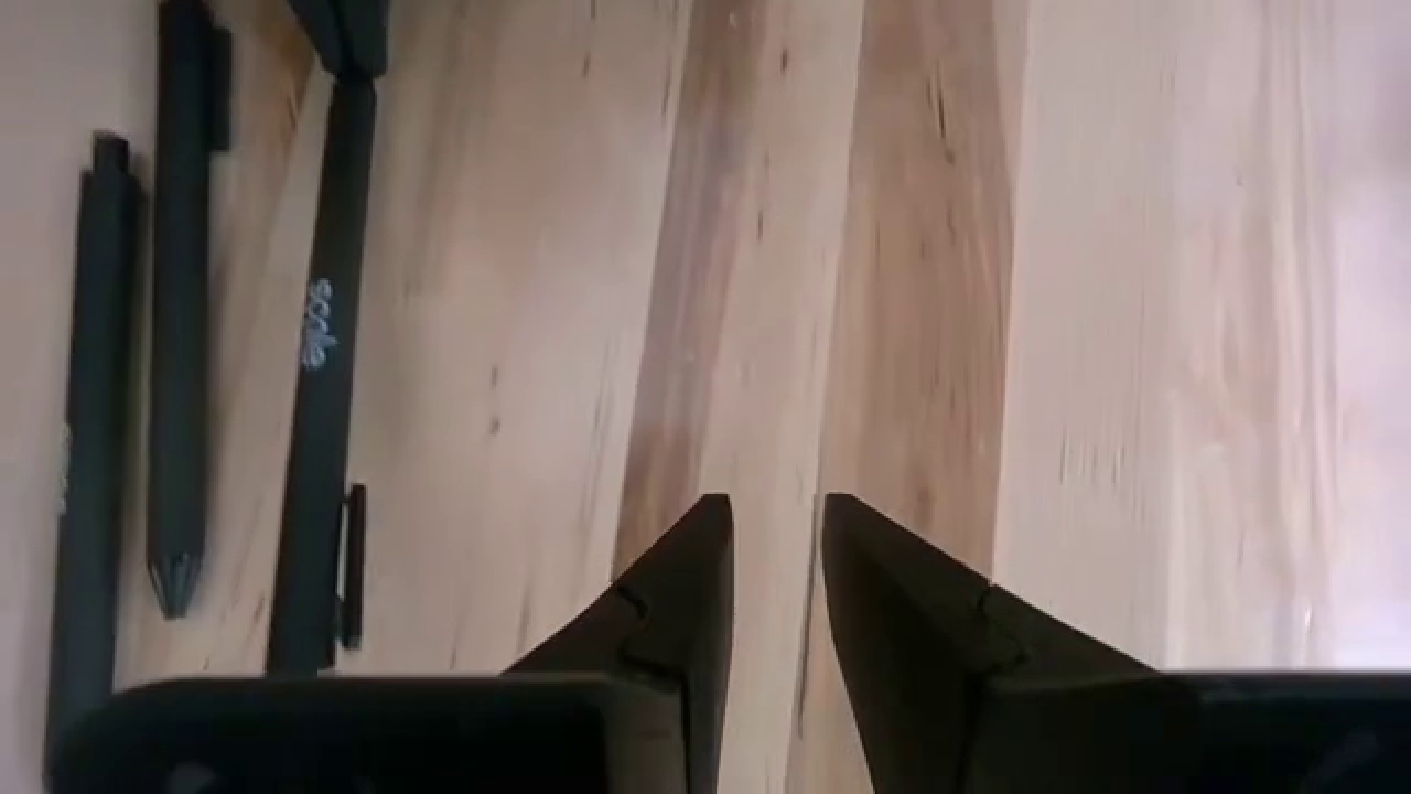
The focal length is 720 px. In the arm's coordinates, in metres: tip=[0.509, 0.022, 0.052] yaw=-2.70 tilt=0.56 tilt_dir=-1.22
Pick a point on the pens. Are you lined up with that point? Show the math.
Pens: at (190, 331)
Spot straight below the gripper: (745, 527)
Gap right in the image ~ -0.123 m
Gap up in the image ~ 0.040 m
Image right, in the arm's axes = (cos(yaw), sin(yaw)) = (cos(-2.70), sin(-2.70)) = (-0.904, -0.427)
Image up, in the arm's axes = (-sin(yaw), cos(yaw)) = (0.427, -0.904)
Move = gap right * image right + gap up * image up = -0.123 * (-0.904, -0.427) + 0.040 * (0.427, -0.904) = (0.128, 0.016) m
Goal = tip + move = (0.509, 0.022) + (0.128, 0.016) = (0.637, 0.038) m
Length of the move = sqrt(0.128**2 + 0.016**2) = 0.129 m
Lined up (within 0.02 m)? 0.129 >= 0.02, so no
